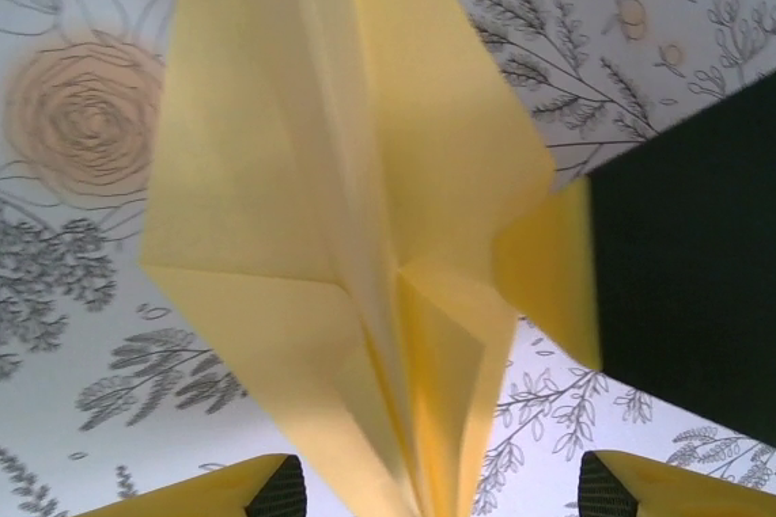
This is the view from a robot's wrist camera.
<question>Estimate the vertical offset, in the gripper's frame, from the end-effector axis to the orange rose near (x=80, y=118). (Unit: meters)</question>
<answer>up by 0.052 meters</answer>
<question>Left/right offset of the yellow paper near (x=349, y=154) with respect to the end effector? (Unit: meters)</question>
<answer>left by 0.024 meters</answer>
<question>Lateral offset, tool tip to the orange rose near (x=80, y=118)? (Unit: meters)</question>
<answer>left by 0.089 meters</answer>
<question>remaining fingertip advance to the orange rose near (x=80, y=118)? (Unit: meters)</question>
<answer>0.065 meters</answer>
<question>Tool tip moves 0.05 meters along its heading. Still short of the yellow paper near (x=349, y=154) afterwards? Return a boolean.</question>
<answer>true</answer>
